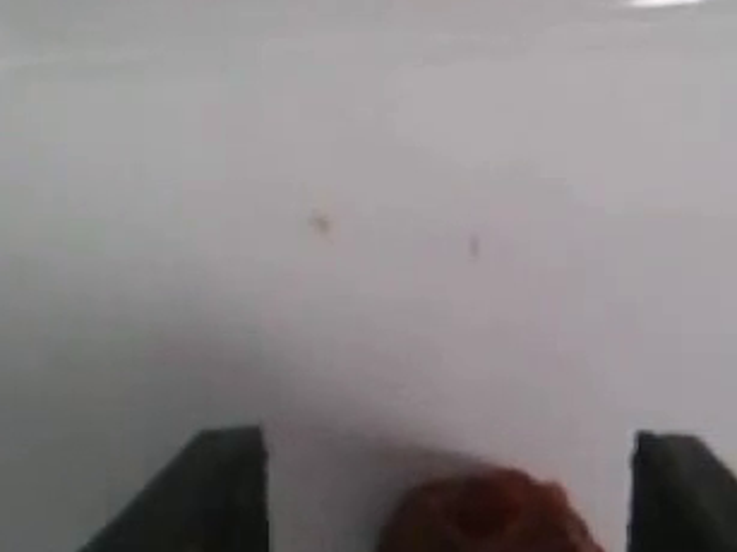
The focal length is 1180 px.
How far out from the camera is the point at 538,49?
0.135 m

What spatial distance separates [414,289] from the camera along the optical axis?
14.3cm

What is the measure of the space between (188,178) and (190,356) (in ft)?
0.071

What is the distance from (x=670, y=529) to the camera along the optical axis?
0.102 metres

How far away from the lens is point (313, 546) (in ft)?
0.498

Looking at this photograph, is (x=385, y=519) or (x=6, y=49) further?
(x=385, y=519)

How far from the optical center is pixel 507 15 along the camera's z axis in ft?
0.440

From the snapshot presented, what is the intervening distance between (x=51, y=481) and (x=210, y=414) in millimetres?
20

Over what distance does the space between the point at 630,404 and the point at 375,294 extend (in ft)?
0.119

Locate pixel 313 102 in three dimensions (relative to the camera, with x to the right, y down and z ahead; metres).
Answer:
(-0.006, -0.020, 0.135)

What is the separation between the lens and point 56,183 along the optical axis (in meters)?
0.136

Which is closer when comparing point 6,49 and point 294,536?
point 6,49

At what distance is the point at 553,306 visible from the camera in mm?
145

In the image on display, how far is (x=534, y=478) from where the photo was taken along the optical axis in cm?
14.8

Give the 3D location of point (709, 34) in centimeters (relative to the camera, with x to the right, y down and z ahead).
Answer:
(4.0, -2.8, 13.6)

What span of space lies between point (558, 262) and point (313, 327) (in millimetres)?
31

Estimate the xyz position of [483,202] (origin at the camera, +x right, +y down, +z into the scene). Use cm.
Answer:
(1.4, -0.9, 14.0)

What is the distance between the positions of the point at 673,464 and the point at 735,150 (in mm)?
50

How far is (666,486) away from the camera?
103mm
